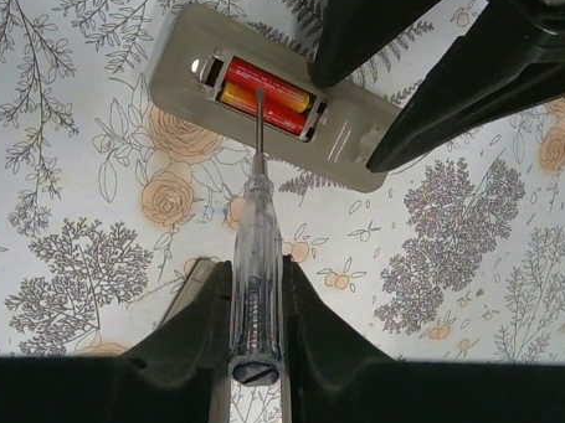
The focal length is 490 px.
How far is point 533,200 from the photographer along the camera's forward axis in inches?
12.92

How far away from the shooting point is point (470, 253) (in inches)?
12.82

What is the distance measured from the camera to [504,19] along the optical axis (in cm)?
13.7

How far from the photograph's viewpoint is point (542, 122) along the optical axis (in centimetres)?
30.9

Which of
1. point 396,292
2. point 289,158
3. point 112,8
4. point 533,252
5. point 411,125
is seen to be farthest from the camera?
point 533,252

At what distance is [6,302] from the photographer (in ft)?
0.771

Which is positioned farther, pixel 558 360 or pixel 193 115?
pixel 558 360

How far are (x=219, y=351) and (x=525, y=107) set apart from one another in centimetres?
15.9

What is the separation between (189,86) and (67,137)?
6.2cm

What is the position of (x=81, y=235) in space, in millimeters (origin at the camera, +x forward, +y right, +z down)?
(237, -99, 12)

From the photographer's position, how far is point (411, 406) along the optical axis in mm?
33

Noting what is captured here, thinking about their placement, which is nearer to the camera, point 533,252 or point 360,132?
point 360,132

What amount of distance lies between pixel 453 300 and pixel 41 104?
0.277 meters

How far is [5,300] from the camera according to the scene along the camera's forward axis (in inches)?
9.24

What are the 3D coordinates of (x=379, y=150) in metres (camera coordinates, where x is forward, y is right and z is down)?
(0.194, 0.038, -0.024)

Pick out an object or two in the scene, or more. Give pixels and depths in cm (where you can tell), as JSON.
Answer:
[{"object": "clear-handled screwdriver", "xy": [253, 240]}, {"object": "grey remote control", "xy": [263, 111], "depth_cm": 22.4}]

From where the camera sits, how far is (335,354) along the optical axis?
7.9cm

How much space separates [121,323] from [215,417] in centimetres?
20.4
